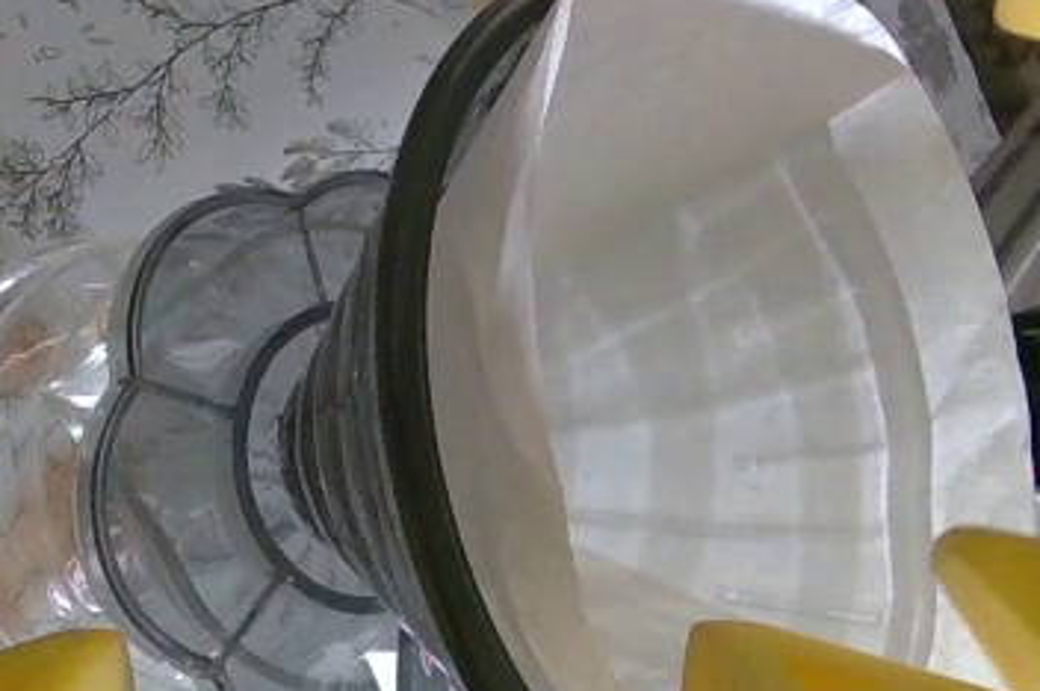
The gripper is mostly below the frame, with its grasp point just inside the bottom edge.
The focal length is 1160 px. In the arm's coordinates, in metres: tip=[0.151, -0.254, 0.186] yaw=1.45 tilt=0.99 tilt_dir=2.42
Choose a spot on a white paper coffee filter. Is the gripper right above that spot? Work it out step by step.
White paper coffee filter: at (734, 314)
Where the gripper would land: (410, 676)
Gap right in the picture ≈ 0.080 m
Gap up in the picture ≈ 0.047 m
Picture right, in the arm's axes = (cos(yaw), sin(yaw)) = (cos(1.45), sin(1.45)) = (0.121, 0.993)
Picture up, in the arm's axes = (-sin(yaw), cos(yaw)) = (-0.993, 0.121)
Move = gap right × picture right + gap up × picture up = 0.080 × (0.121, 0.993) + 0.047 × (-0.993, 0.121) = (-0.037, 0.085) m
Goal = tip + move = (0.151, -0.254) + (-0.037, 0.085) = (0.114, -0.169) m
Length of the move = √((-0.037)² + 0.085²) = 0.093 m
Lined up (within 0.02 m)? 0.093 ≥ 0.02, so no
